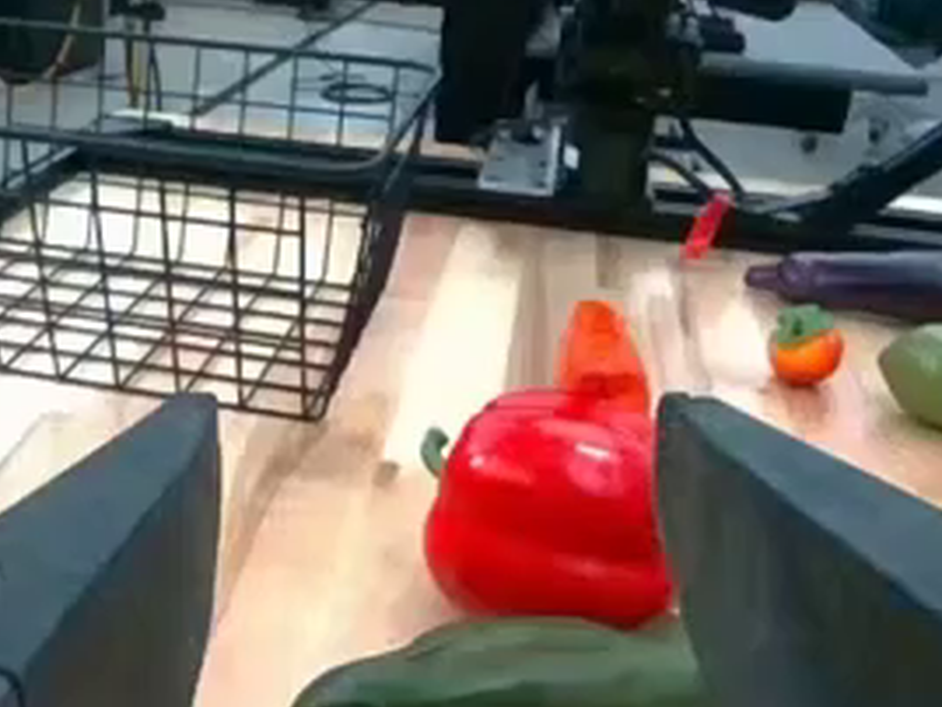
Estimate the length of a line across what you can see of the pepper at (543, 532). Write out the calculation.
Physical size: about 7.0 cm
Opposite edges: (528, 390), (553, 613)
Size in pixels = sqrt((553 - 528)^2 + (613 - 390)^2) = 224 px
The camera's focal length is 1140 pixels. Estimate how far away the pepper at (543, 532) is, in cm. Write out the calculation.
Distance = focal length * physical size / size in pixels = 1140 * 7.0 / 224 = 35.6 cm
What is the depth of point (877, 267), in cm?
64.0
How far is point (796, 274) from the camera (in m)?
0.65
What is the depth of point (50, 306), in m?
0.58
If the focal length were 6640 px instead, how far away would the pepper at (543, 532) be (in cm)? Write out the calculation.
Distance = focal length * physical size / size in pixels = 6640 * 7.0 / 224 = 207.5 cm
